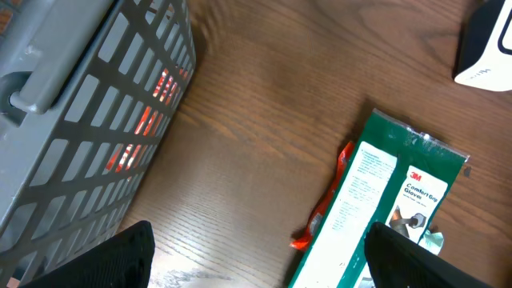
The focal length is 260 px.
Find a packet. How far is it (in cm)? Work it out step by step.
Pixel: (404, 167)
Endpoints: (335, 199), (419, 240)
Span in the image = √((419 − 335)² + (240 − 199)²) = 93 px
Real span ≈ 12.3 cm
Depth = focal length × real span ÷ span in the image = 260 × 12.3 ÷ 93 = 34.4 cm
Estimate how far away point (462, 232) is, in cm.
37.9
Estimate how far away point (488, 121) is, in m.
0.390
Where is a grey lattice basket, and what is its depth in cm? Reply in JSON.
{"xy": [84, 126], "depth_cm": 14.7}
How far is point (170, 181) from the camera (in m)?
0.363
